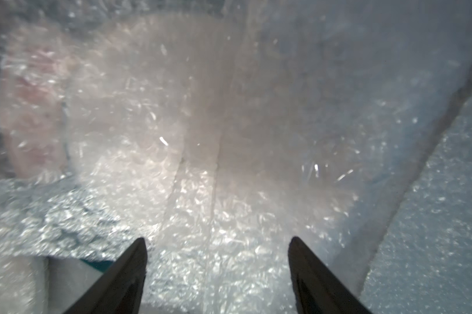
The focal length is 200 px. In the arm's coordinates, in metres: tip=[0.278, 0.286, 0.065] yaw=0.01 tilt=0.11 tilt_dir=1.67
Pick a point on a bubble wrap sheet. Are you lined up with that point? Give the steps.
Bubble wrap sheet: pixel (226, 120)
Where the gripper would land: (220, 184)
Offset right in the picture ~ 0.003 m
Offset up in the picture ~ 0.046 m
Picture right, in the arm's axes = (cos(yaw), sin(yaw)) = (cos(0.01), sin(0.01)) = (1.000, 0.010)
Picture up, in the arm's axes = (-sin(yaw), cos(yaw)) = (-0.010, 1.000)
Move = offset right * picture right + offset up * picture up = 0.003 * (1.000, 0.010) + 0.046 * (-0.010, 1.000) = (0.003, 0.046) m
New position = tip + move = (0.278, 0.286) + (0.003, 0.046) = (0.281, 0.332) m
Distance to move = sqrt(0.003**2 + 0.046**2) = 0.046 m
Lined up (within 0.02 m)? 0.046 >= 0.02, so no
